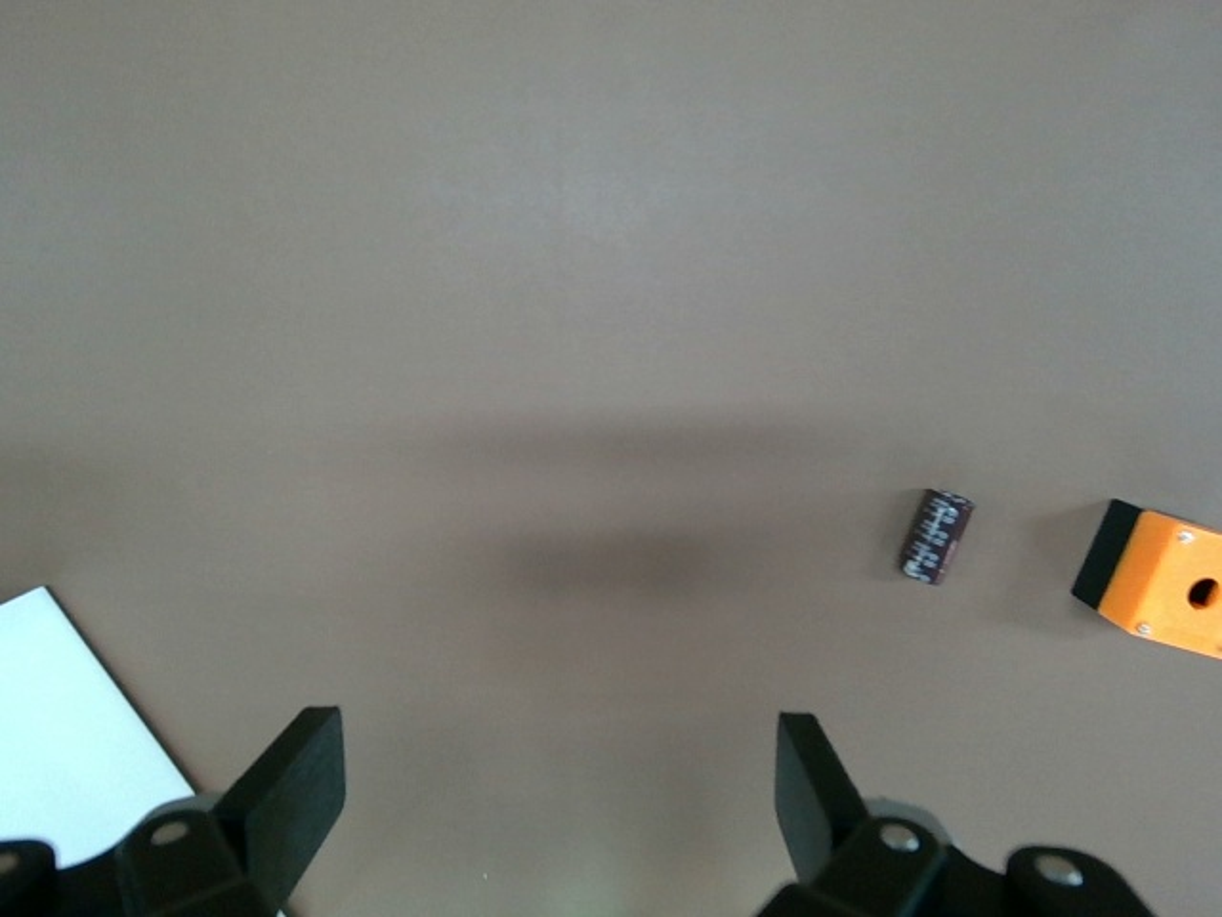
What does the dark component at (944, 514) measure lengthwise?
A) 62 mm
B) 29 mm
A
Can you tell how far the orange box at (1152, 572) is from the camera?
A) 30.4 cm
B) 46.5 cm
B
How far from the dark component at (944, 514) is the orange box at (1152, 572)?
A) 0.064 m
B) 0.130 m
B
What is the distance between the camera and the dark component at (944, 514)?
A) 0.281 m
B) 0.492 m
B
